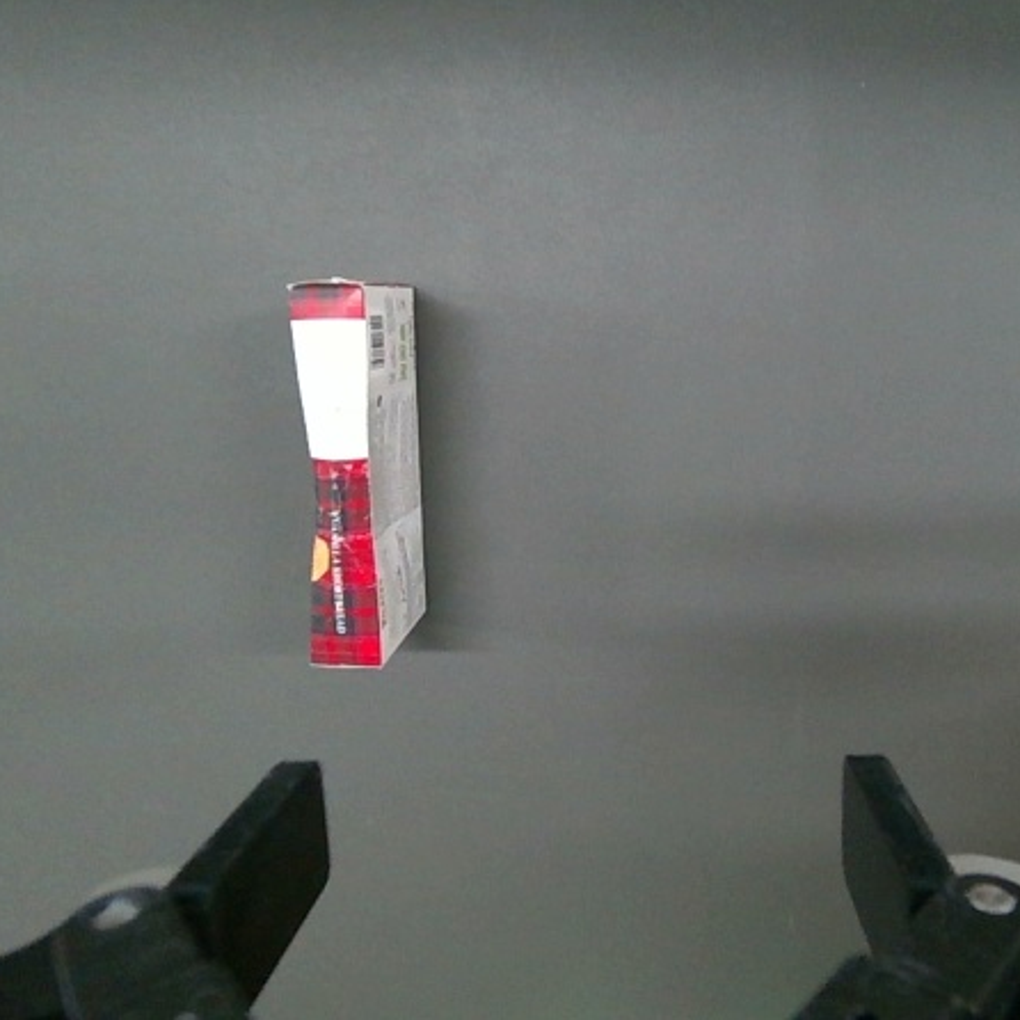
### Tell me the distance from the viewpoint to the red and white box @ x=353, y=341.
17.8 inches.

